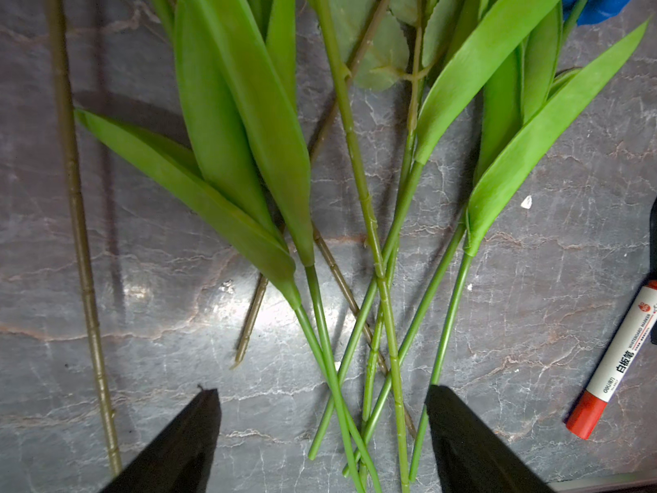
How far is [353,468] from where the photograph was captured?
16.9 centimetres

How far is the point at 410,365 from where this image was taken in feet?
0.62

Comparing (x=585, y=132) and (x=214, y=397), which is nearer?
(x=214, y=397)

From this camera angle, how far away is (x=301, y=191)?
4.28 inches

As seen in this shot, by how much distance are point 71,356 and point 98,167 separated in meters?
0.08

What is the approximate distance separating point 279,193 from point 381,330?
0.324 ft

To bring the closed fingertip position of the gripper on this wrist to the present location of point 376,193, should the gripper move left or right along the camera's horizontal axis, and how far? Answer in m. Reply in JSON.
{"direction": "right", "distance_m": 0.027}

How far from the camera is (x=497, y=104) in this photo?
0.14 metres

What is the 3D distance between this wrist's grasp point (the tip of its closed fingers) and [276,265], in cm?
5.2

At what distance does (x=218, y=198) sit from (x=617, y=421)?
44.1 cm

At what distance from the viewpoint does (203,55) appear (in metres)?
0.09

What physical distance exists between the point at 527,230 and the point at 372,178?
122mm

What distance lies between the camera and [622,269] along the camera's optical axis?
234 millimetres

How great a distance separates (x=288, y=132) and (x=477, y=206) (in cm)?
10.9

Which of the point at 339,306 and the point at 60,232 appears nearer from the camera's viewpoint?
the point at 60,232

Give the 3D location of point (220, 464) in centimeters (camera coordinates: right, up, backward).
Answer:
(-6.4, -12.0, -16.3)

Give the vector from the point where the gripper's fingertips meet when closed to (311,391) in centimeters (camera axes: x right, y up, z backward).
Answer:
(-0.9, -3.3, -7.4)

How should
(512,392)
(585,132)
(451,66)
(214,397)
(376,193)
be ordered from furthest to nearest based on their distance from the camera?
(512,392) → (585,132) → (376,193) → (451,66) → (214,397)

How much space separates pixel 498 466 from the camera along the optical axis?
62 millimetres

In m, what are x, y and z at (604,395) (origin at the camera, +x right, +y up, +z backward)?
(0.243, -0.123, -0.248)

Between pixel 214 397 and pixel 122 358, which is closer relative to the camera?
pixel 214 397

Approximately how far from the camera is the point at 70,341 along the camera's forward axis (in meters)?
0.12

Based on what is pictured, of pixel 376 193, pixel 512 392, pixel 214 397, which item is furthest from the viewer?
pixel 512 392

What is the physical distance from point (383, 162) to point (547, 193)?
4.91 inches

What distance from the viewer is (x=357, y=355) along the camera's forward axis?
0.570 feet

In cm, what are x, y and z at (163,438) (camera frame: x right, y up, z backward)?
(-4.2, -4.6, -7.1)

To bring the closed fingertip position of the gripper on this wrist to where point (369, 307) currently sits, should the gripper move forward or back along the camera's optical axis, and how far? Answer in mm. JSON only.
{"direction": "forward", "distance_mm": 56}
